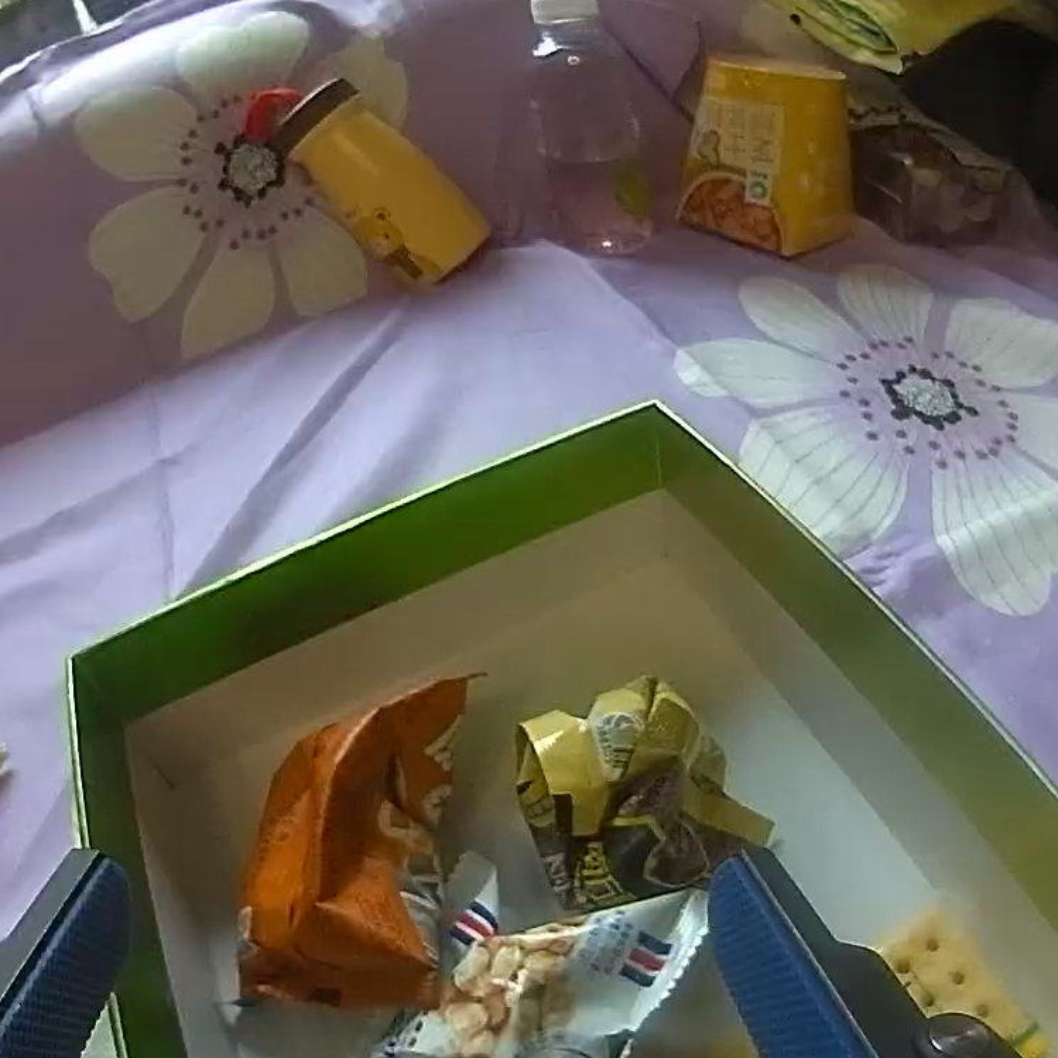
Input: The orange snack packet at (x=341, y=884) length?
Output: 7.4 centimetres.
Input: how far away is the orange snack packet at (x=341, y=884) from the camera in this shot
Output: 19.9 centimetres.
